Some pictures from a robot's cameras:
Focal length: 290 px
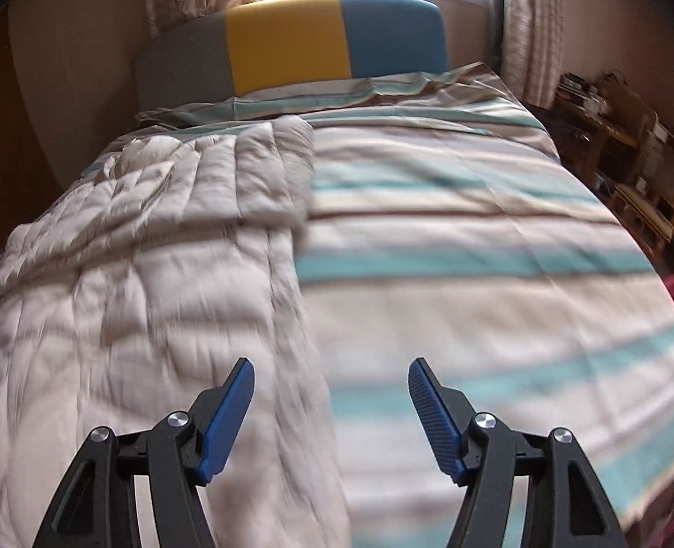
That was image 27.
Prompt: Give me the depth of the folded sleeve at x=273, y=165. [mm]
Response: 262 mm.

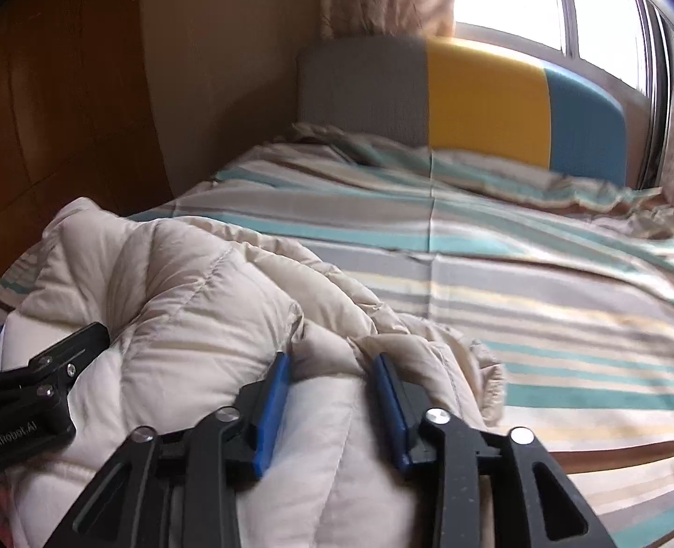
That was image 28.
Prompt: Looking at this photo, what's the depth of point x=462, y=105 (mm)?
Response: 638 mm.

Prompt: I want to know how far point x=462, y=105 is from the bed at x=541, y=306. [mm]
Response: 669 mm.

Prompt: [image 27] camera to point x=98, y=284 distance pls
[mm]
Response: 176 mm.

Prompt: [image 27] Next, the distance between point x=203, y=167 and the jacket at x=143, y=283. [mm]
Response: 152 mm.

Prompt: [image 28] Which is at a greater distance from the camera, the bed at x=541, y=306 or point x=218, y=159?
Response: Point x=218, y=159.

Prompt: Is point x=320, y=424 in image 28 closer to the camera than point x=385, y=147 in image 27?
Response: Yes.

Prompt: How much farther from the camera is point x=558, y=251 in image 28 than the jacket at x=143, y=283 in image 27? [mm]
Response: 182 mm.

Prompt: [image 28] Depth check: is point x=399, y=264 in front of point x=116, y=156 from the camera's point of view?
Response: Yes.

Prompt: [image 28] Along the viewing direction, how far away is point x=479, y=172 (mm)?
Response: 651 mm.

